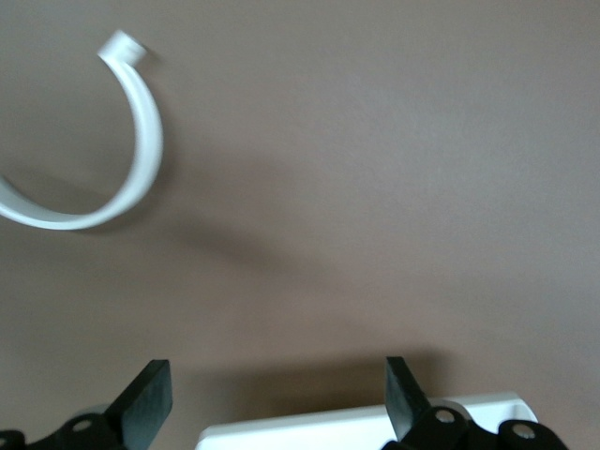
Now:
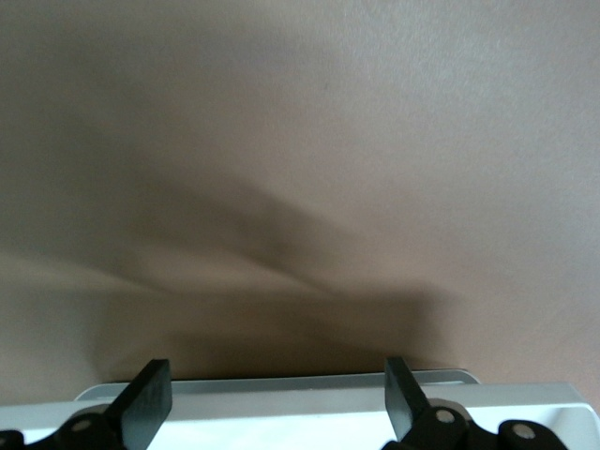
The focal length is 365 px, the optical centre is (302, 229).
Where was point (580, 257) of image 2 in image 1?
[530, 359]
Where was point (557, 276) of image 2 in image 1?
[520, 372]
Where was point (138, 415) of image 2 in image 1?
on the gripper
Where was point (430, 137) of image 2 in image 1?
[423, 302]
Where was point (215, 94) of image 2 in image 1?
[312, 293]
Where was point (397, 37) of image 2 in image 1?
[398, 260]
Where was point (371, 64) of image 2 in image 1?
[388, 272]
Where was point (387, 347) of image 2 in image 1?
hidden
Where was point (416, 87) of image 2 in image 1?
[411, 280]
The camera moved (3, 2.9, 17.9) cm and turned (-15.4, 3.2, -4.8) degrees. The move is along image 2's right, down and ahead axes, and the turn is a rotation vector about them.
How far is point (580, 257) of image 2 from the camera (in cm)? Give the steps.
Same point in image 1: (530, 359)
Lens distortion: small
Without the rotation = (530, 359) rotated by (15.4, -3.2, 4.8) degrees = (483, 269)
Parallax in x = 483 − 580 = -97 px
Pixels from centre = 483 − 302 = 181 px
Depth = (focal length × move right − pixels from centre × move ahead) / parallax = (365 × 3 − 181 × 17.9) / (-97) = (1095 − 3239.9) / (-97) = -2144.9 / (-97) = 22.1 cm
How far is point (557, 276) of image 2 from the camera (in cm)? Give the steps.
Same point in image 1: (520, 372)
Lens distortion: small
Without the rotation = (520, 372) rotated by (15.4, -3.2, 4.8) degrees = (472, 280)
Parallax in x = 472 − 557 = -85 px
Pixels from centre = 472 − 302 = 170 px
Depth = (focal length × move right − pixels from centre × move ahead) / parallax = (365 × 3 − 170 × 17.9) / (-85) = (1095 − 3043) / (-85) = -1948 / (-85) = 22.9 cm
